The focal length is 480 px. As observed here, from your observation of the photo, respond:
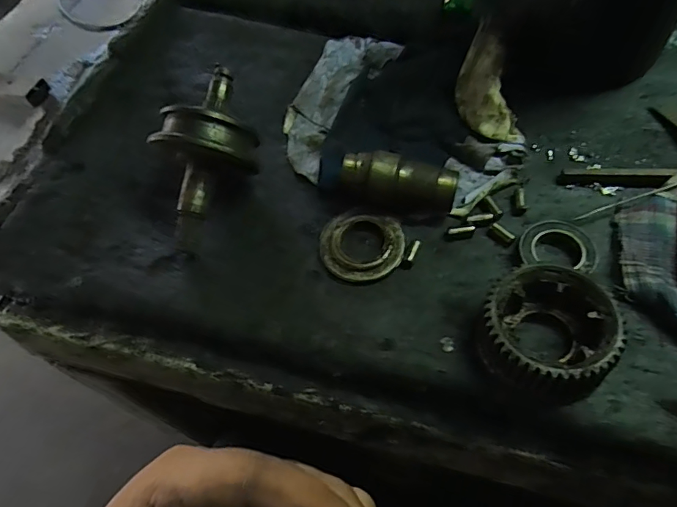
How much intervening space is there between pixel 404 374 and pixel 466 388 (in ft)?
0.105

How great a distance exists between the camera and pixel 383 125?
318mm

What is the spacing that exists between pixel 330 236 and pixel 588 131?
185mm

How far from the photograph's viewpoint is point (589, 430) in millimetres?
222

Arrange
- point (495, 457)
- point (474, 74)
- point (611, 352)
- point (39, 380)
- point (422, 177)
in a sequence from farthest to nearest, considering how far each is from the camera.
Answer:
point (39, 380)
point (474, 74)
point (422, 177)
point (495, 457)
point (611, 352)

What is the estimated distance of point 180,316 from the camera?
0.284 m

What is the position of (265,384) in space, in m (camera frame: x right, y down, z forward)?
(-0.042, 0.075, 0.275)

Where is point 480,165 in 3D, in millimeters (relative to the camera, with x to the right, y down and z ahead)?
(90, -56, 301)

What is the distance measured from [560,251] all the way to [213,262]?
0.674ft

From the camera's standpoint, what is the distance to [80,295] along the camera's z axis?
29.1cm

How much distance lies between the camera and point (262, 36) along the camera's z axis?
0.392 m

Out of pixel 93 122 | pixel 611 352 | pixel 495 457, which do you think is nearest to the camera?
pixel 611 352

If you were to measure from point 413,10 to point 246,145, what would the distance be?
19.5cm

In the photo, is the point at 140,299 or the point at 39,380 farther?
the point at 39,380

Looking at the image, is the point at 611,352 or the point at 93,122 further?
the point at 93,122

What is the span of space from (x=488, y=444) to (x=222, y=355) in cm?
15.3

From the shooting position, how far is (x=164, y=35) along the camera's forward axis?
1.295 ft

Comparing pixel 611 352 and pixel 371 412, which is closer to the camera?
pixel 611 352

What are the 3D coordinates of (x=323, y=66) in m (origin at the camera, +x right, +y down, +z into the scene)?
(-0.011, -0.139, 0.358)

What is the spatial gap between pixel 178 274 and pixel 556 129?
26.1 cm

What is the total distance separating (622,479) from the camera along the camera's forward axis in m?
0.229

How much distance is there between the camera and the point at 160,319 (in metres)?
0.286

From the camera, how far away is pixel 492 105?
0.984ft
